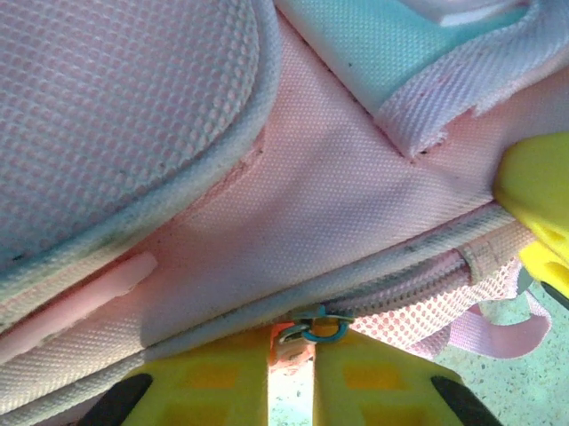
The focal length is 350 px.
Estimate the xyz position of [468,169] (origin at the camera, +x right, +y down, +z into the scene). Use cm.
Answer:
(4.0, -0.9, 7.4)

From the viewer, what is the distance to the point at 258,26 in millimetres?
67

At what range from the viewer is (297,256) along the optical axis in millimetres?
71

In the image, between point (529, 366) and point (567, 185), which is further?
point (529, 366)

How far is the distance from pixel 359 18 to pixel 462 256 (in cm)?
5.5

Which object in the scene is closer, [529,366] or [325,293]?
[325,293]

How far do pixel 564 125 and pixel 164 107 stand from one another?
0.086 metres

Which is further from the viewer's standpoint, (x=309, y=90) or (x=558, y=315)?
(x=558, y=315)

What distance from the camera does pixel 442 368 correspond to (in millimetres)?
65

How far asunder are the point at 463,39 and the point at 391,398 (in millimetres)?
71

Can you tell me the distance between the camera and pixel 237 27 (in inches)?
2.57

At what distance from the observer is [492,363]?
253 mm

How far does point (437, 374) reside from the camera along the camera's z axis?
2.46 inches

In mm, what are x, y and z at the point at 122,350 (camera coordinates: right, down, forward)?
(-34, 29, 72)

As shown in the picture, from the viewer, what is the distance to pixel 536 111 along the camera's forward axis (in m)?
0.077

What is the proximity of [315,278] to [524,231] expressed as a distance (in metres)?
0.048

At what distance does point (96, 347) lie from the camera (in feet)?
0.232

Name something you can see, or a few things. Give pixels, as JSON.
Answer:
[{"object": "blue ring", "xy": [326, 329]}]
